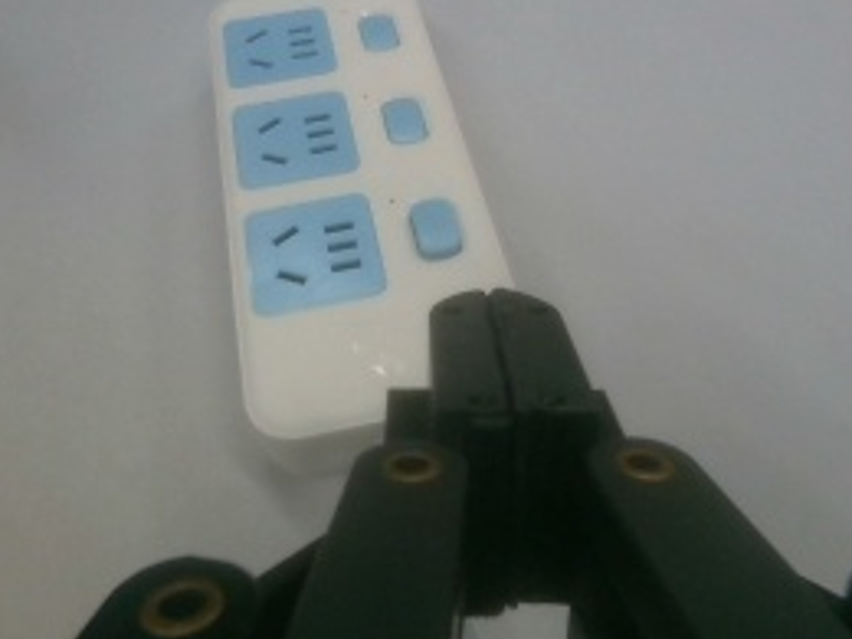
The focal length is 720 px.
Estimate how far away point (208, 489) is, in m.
0.186
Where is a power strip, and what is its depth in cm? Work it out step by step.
Location: (362, 224)
Edges: (231, 234), (485, 208)
Size in the image = √((485 − 231)² + (234 − 208)²) = 255 px
True size ≈ 6.9 cm
Depth = focal length × true size / size in the image = 720 × 6.9 / 255 = 19.5 cm
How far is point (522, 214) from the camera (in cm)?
23.0
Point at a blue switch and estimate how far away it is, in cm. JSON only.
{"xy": [437, 234], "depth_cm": 18.9}
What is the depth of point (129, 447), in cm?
19.2
